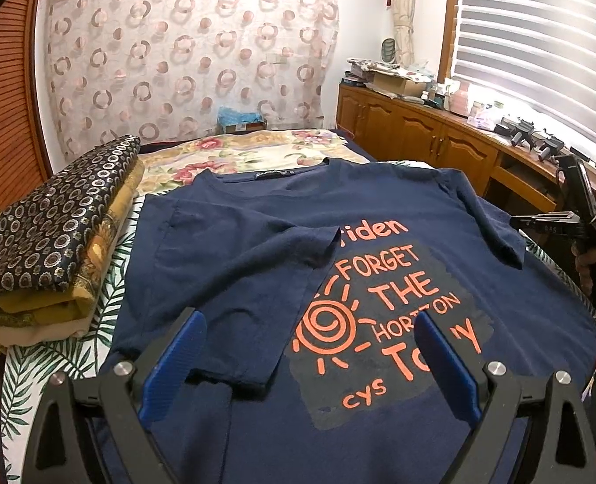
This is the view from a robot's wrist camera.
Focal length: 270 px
I want to know how far the surface at 132,251 is from the camera. Measure in centimeters. Reply in plain English.

That's 23.1 cm.

In this picture, how far from the camera is the surface at 141,374? Measure in centimeters. Reply in plain English.

The camera is 6.4 cm from the surface at 141,374.

For this image, determine the depth of the surface at 179,105. Measure in centimeters. Reply in plain English.

The depth is 164.9 cm.

